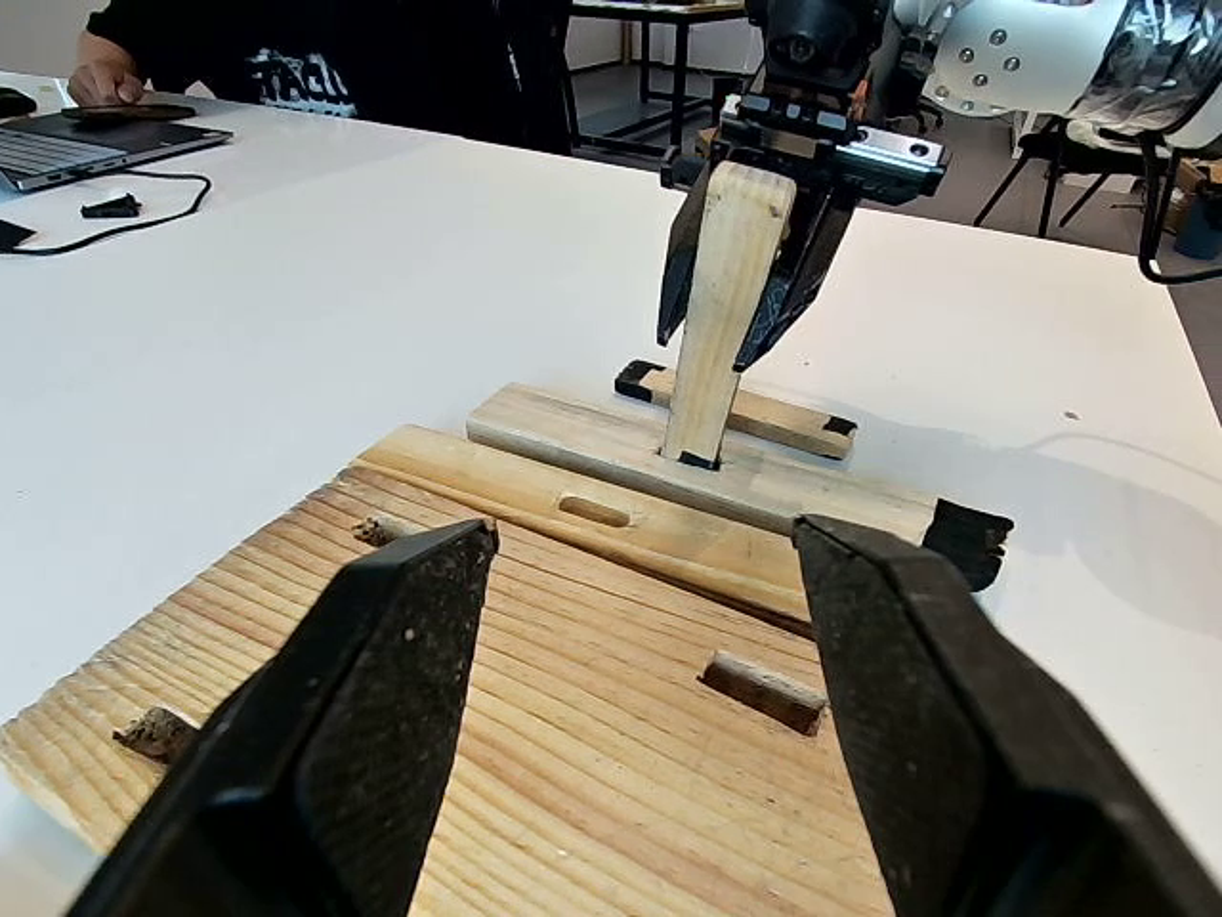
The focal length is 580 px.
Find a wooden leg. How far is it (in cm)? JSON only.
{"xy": [749, 201], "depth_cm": 18.3}
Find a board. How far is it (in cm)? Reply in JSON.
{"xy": [617, 788], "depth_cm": 15.0}
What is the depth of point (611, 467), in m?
0.255
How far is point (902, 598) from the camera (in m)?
0.065
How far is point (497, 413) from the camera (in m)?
0.281
